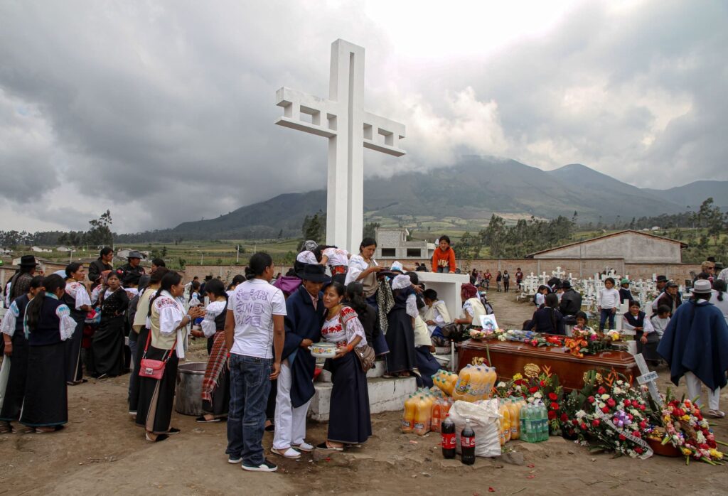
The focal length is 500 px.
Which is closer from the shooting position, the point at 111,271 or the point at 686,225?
the point at 111,271

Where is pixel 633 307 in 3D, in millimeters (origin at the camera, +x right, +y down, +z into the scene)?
(4992, 1098, 9180)

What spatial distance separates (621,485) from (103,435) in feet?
16.6

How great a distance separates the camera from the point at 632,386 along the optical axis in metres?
5.73

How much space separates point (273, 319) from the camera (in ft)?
14.2

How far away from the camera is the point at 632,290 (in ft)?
63.8

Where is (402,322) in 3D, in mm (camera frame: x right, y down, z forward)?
(500, 976, 6520)

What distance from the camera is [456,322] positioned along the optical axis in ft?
26.0

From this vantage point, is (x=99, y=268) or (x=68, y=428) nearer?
(x=68, y=428)

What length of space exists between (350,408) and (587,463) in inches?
93.4

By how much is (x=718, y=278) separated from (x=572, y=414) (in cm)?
520

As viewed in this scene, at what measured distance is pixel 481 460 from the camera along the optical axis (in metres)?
4.79

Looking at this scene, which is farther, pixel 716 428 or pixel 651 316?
pixel 651 316

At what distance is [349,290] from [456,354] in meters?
3.37

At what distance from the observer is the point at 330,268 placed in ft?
22.2

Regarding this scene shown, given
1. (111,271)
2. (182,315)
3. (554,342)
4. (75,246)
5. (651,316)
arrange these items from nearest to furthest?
(182,315) < (554,342) < (111,271) < (651,316) < (75,246)

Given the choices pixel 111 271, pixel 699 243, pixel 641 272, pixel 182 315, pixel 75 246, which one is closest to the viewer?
pixel 182 315

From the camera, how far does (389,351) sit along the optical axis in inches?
247

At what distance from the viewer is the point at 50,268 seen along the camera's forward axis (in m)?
19.2

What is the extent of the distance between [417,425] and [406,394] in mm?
987

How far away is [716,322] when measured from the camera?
623 cm

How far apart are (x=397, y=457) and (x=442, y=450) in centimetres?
48

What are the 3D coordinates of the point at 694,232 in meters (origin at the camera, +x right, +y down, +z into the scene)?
(31.55, -1.46, 47.41)
